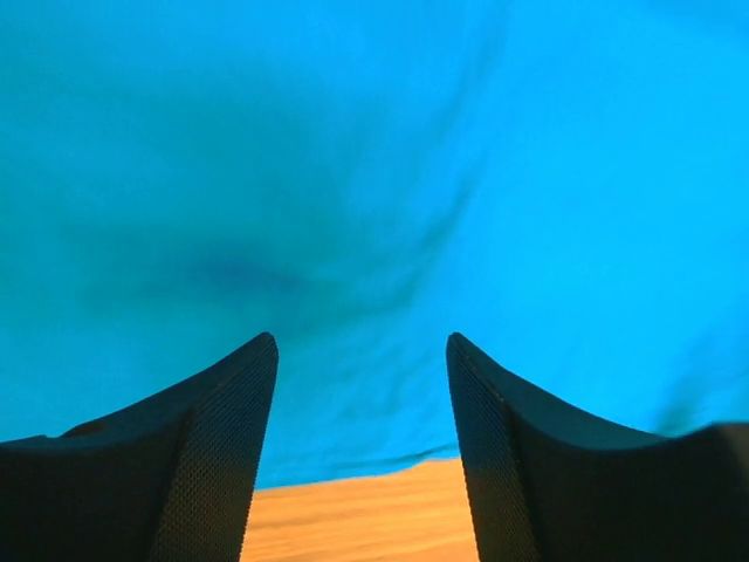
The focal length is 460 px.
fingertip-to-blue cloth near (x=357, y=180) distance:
6.2 centimetres
